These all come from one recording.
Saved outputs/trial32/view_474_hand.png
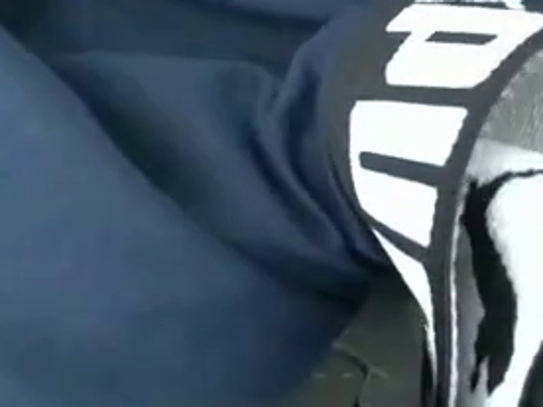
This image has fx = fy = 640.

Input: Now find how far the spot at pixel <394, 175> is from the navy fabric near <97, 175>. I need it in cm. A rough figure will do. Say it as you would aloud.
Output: five centimetres
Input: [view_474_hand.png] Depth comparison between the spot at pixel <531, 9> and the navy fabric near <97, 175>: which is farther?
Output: the navy fabric near <97, 175>
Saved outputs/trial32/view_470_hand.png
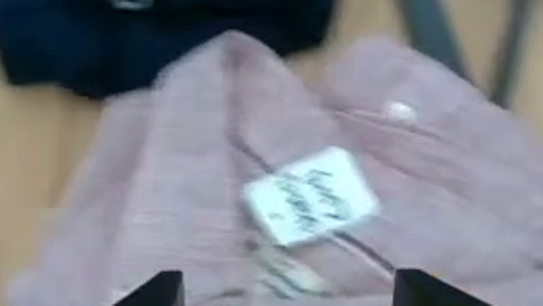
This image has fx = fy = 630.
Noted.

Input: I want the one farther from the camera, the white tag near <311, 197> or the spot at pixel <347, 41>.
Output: the spot at pixel <347, 41>
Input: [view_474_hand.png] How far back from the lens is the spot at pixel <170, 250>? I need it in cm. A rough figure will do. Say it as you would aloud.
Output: ten centimetres
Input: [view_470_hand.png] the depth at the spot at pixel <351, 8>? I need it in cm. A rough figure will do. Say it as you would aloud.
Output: thirty-six centimetres
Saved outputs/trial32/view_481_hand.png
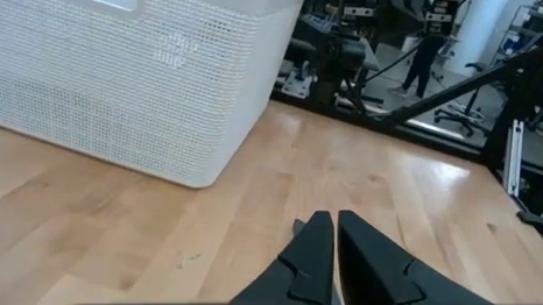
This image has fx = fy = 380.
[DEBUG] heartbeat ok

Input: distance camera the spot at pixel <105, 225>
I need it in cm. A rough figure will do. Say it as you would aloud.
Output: thirty-three centimetres
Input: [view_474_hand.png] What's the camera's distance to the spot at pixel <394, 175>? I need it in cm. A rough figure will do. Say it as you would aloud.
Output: eight centimetres
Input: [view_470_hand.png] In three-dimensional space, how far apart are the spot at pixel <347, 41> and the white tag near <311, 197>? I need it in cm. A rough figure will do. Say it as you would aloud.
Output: twelve centimetres
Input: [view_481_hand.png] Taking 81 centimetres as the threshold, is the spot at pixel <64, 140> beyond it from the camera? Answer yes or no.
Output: no
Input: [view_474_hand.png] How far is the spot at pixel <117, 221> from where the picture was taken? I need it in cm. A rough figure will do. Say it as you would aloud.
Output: eleven centimetres
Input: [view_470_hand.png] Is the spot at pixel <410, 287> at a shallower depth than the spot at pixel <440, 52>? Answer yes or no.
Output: yes
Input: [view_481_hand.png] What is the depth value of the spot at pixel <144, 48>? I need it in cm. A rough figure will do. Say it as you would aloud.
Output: thirty-four centimetres
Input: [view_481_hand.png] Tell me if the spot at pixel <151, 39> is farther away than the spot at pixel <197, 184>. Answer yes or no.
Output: no
